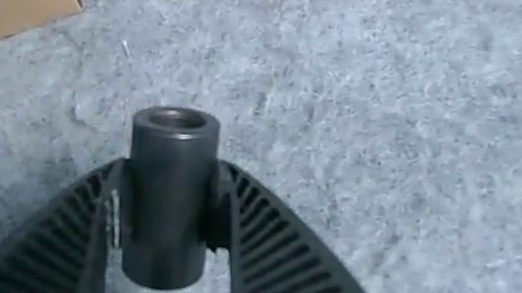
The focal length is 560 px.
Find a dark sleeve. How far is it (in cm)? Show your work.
Position in the image: (167, 231)
Endpoints: (153, 289), (179, 108)
Size in pixels = sqrt((179 - 153)**2 + (289 - 108)**2) = 183 px
True size ~ 3.9 cm
Depth = focal length * true size / size in pixels = 560 * 3.9 / 183 = 11.9 cm
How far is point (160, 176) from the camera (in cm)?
11.2
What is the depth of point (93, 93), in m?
0.228
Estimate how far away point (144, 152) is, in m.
0.113
